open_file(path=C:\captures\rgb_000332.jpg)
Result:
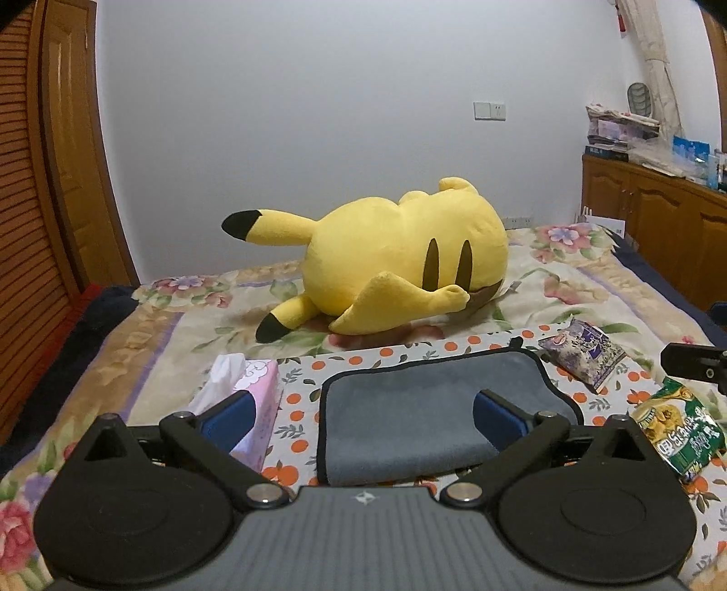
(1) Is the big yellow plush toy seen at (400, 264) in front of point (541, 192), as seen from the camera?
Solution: yes
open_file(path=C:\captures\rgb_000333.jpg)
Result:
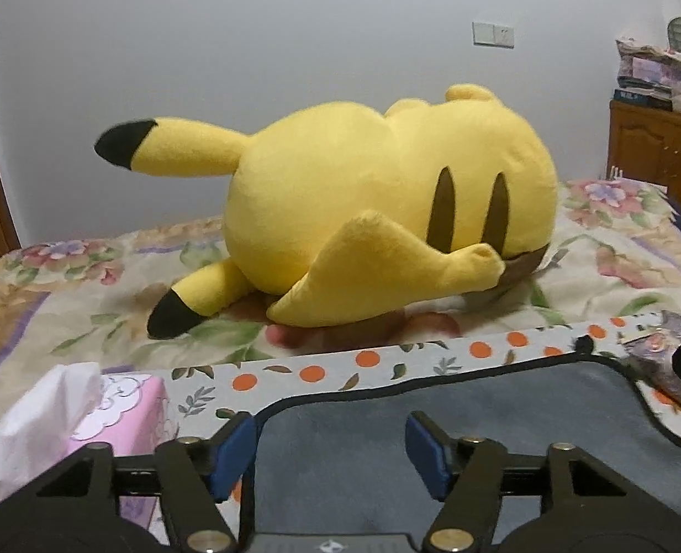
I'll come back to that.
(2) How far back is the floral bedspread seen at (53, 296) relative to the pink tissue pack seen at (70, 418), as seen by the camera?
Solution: 31.1 cm
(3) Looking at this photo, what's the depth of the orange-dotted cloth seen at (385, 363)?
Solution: 34.3 cm
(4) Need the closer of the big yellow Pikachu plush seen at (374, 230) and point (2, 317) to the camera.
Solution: the big yellow Pikachu plush seen at (374, 230)
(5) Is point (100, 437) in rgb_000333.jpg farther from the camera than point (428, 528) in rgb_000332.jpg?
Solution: yes
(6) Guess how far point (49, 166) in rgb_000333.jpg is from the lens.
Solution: 129.5 cm
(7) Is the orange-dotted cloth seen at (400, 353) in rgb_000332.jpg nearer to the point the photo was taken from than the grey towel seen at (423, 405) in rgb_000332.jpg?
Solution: no
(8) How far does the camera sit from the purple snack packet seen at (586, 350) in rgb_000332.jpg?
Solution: 41.4 cm
